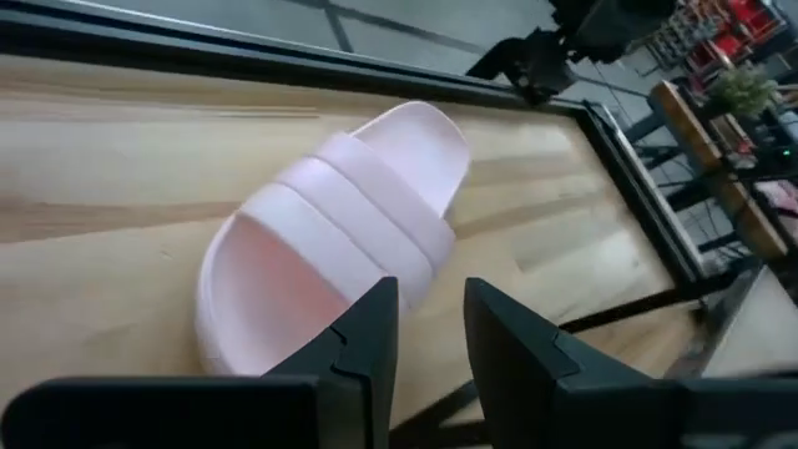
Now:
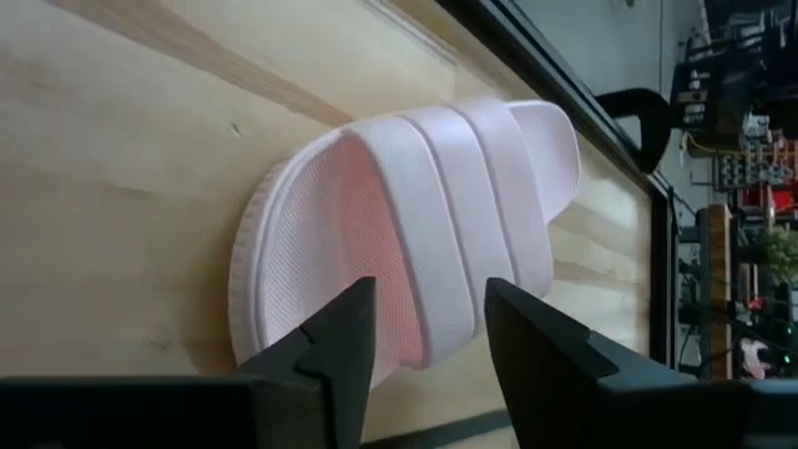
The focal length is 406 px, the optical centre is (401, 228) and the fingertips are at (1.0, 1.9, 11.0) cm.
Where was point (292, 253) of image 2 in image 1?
[239, 318]
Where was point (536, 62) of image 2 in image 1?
[386, 79]
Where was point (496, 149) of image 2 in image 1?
[355, 169]
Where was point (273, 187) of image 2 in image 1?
[200, 279]
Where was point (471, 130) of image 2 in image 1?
[328, 165]
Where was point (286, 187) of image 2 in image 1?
[208, 275]
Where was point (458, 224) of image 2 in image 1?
[357, 241]
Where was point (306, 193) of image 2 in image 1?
[229, 272]
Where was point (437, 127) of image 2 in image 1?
[301, 177]
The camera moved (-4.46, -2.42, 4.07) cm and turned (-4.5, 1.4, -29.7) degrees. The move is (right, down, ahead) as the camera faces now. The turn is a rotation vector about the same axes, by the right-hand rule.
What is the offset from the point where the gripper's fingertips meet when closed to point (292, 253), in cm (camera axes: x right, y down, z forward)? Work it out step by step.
Match in image 1: (239, 318)
Lens distortion: small
With the camera's turn undone = (239, 318) rotated by (4.5, -1.4, 29.7) degrees = (213, 193)
Disparity in x = 213 - 292 = -79 px
Pixels from centre = 213 - 401 = -188 px
Depth = (focal length * move right - pixels from centre * move ahead) / disparity = (406 * (-4.46) - (-188) * 4.07) / (-79) = (-1810.76 - (-765.16)) / (-79) = -1045.6 / (-79) = 13.2 cm
Right of the camera = (x - centre x) * depth / focal length = (292 - 401) * 13.2 / 406 = -3.5 cm
Down from the camera = (y - centre y) * depth / focal length = (253 - 228) * 13.2 / 406 = 0.8 cm
Offset = (right, down, depth) - fingertips = (-3.5, 0.8, 13.2) - (1.0, 1.9, 11.0) = (-4.5, -1.1, 2.2) cm
Between the fingers? no
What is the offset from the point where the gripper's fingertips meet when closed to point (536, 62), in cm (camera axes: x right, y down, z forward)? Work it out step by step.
Match in image 1: (386, 79)
Lens distortion: small
With the camera's turn undone = (386, 79) rotated by (4.5, -1.4, 29.7) degrees = (462, 53)
Disparity in x = 462 - 536 = -74 px
Pixels from centre = 462 - 401 = 61 px
Depth = (focal length * move right - pixels from centre * move ahead) / disparity = (406 * (-4.46) - 61 * 4.07) / (-74) = (-1810.76 - 248.27) / (-74) = -2059.03 / (-74) = 27.8 cm
Right of the camera = (x - centre x) * depth / focal length = (536 - 401) * 27.8 / 406 = 9.2 cm
Down from the camera = (y - centre y) * depth / focal length = (62 - 228) * 27.8 / 406 = -11.4 cm
Offset = (right, down, depth) - fingertips = (9.2, -11.4, 27.8) - (1.0, 1.9, 11.0) = (8.2, -13.3, 16.8) cm
Between the fingers? no
